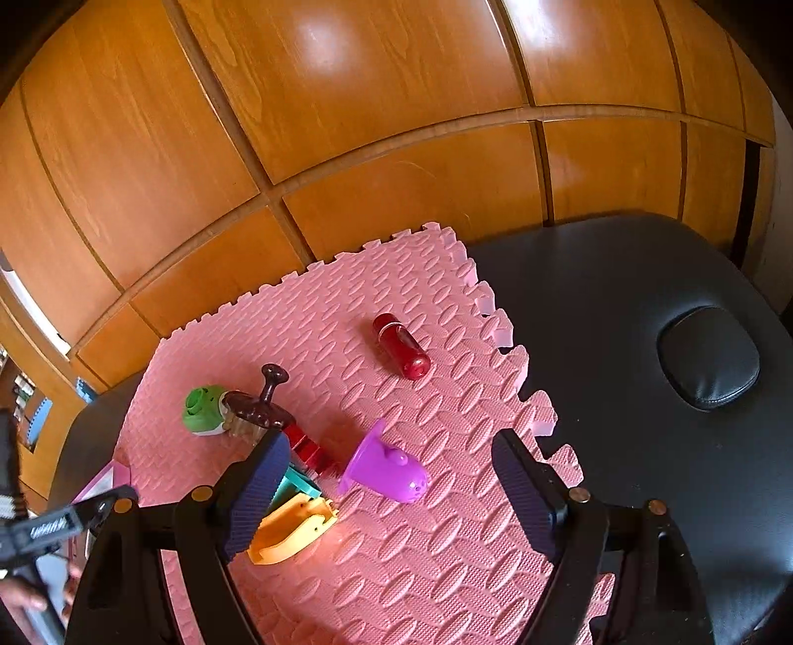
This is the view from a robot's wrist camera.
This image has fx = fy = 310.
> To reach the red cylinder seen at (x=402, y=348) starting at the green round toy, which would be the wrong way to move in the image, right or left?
left
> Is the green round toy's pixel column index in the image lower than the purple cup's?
yes
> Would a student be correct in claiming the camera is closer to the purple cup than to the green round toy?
yes
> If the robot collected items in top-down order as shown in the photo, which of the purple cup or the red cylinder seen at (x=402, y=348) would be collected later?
the purple cup
